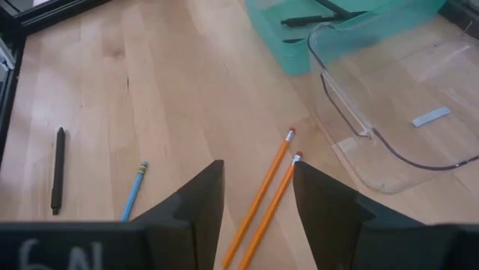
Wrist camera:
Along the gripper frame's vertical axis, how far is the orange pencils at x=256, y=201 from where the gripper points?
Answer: You'd move 109 mm down.
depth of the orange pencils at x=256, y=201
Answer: I'd estimate 272 mm.
